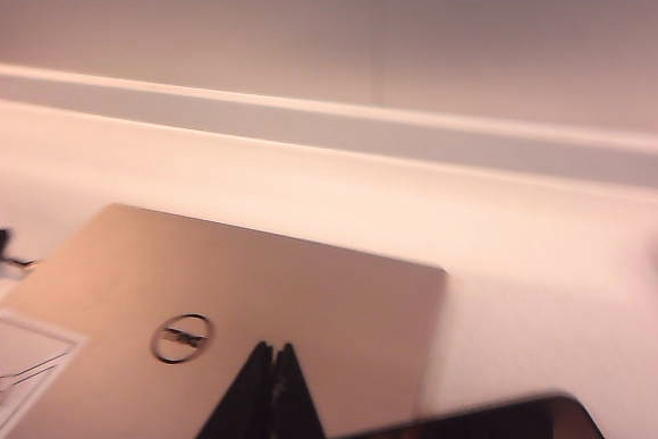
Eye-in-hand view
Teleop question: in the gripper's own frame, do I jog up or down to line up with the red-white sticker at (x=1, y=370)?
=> down
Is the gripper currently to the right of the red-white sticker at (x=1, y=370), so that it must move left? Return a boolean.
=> true
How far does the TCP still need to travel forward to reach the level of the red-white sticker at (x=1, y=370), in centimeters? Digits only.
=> 15.7
